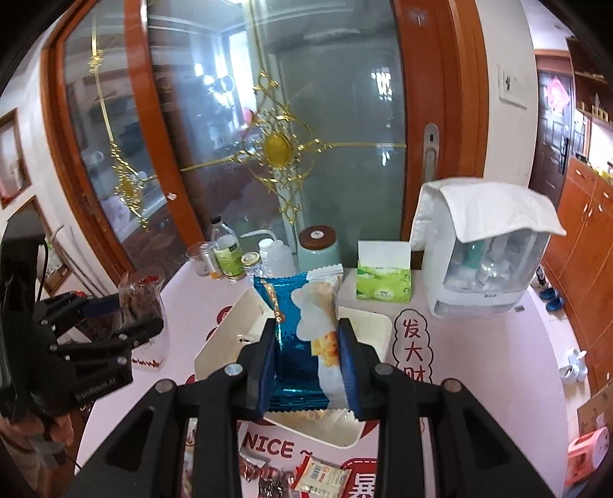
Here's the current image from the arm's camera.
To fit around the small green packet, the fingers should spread 7.5cm.
